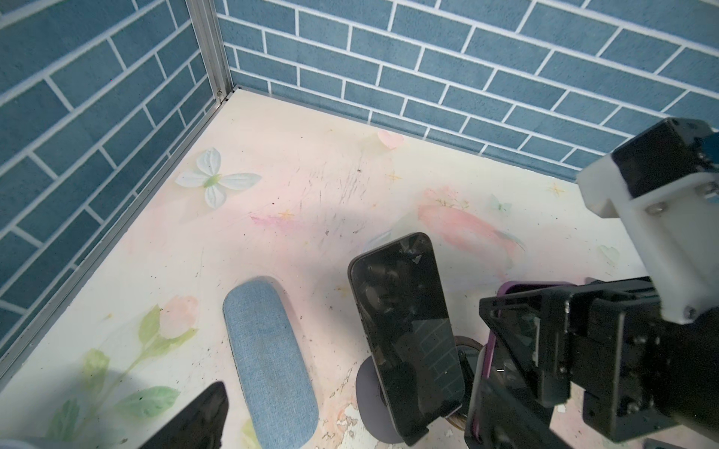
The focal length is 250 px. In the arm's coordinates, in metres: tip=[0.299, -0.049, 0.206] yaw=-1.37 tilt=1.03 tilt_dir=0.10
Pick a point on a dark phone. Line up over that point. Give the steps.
Dark phone: pixel (393, 275)
Going straight down, the gripper lands at: (315, 405)
Offset right in the picture ≈ 0.045 m
Offset up in the picture ≈ 0.075 m
Picture right, in the arm's axes = (cos(yaw), sin(yaw)) = (cos(-1.37), sin(-1.37)) = (0.199, -0.980)
Picture up, in the arm's axes = (-sin(yaw), cos(yaw)) = (0.980, 0.199)
Move = offset right · picture right + offset up · picture up = 0.045 · (0.199, -0.980) + 0.075 · (0.980, 0.199) = (0.082, -0.029) m
Goal = tip + move = (0.299, -0.049) + (0.082, -0.029) = (0.381, -0.078) m
Distance to move = √(0.082² + (-0.029)²) = 0.087 m
Already lined up (within 0.02 m)? 0.087 ≥ 0.02, so no
